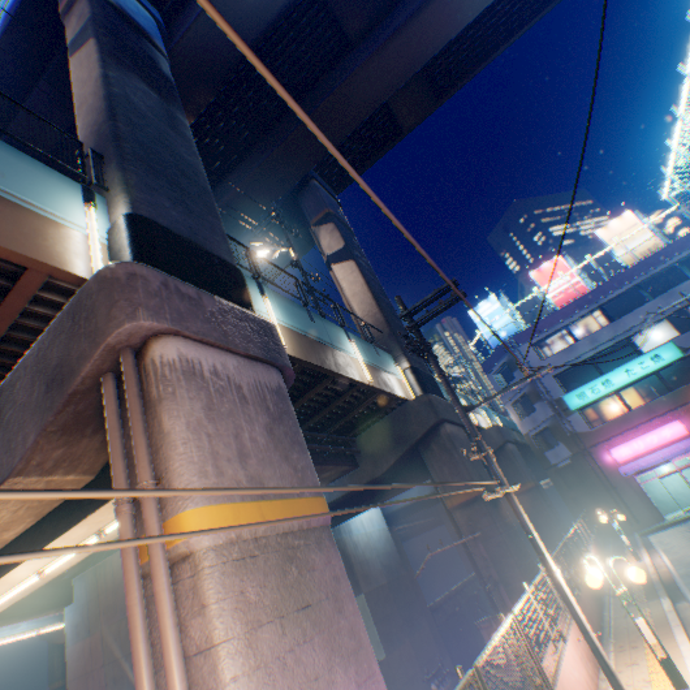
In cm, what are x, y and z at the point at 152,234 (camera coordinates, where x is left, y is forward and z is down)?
(366, 780, -208)

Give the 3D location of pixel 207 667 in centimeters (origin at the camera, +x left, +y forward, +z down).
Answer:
(153, 448, 360)

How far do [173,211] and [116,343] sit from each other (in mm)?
4164

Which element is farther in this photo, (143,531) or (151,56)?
(151,56)

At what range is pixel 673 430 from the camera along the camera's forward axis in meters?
28.5

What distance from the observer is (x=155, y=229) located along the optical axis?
314 inches

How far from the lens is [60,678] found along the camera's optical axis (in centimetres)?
2638

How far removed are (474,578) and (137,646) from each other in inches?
1776

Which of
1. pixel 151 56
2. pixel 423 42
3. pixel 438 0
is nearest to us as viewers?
pixel 151 56

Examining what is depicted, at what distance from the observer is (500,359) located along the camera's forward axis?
3593cm

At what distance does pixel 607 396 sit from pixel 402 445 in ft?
70.4

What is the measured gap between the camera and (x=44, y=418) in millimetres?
6425

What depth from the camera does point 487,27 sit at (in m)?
23.9

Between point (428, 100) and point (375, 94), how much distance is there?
16.3ft

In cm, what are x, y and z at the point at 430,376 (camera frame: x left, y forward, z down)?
(-418, 2080, 162)

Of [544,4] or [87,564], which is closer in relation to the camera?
[87,564]

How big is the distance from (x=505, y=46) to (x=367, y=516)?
29.8m

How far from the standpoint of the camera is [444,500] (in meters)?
17.0

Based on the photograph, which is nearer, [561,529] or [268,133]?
[268,133]

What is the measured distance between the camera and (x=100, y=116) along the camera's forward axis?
9692 millimetres

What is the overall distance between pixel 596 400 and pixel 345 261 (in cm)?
2187

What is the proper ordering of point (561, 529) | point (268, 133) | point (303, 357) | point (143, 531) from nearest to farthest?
point (143, 531)
point (303, 357)
point (268, 133)
point (561, 529)

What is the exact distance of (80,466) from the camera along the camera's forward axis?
7.35 metres
